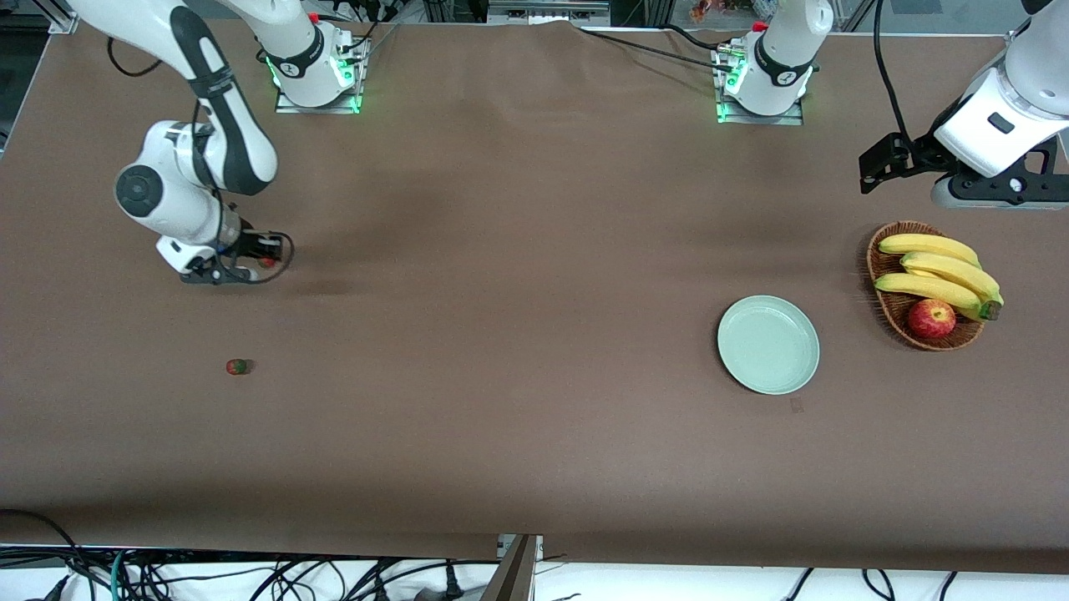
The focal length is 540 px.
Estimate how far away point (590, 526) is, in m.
0.971
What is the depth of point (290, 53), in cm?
112.5
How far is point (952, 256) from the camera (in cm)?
104.8
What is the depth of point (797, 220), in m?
1.160
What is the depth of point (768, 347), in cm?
106.6
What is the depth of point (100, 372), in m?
1.061
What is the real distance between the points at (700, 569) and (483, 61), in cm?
116.2
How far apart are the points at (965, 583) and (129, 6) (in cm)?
152.6
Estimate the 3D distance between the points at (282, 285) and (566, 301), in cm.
58.5
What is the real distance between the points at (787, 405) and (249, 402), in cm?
102.9
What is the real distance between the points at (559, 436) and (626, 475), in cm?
14.0
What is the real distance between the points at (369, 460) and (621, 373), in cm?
50.2
